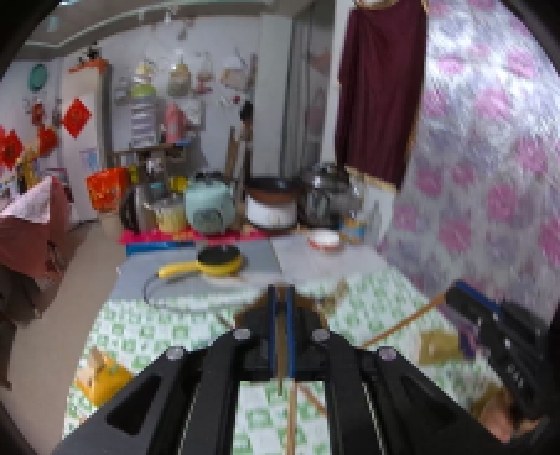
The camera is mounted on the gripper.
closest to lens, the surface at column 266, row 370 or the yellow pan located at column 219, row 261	surface at column 266, row 370
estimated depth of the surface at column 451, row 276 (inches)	20.4
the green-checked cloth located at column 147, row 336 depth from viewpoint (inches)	16.0
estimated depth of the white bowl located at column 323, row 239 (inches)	31.4
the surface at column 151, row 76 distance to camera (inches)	56.7
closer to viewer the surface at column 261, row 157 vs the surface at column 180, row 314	surface at column 180, row 314
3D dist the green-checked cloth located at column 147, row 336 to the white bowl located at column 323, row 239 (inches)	26.1
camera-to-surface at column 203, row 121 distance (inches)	76.2
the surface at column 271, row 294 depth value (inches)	4.4
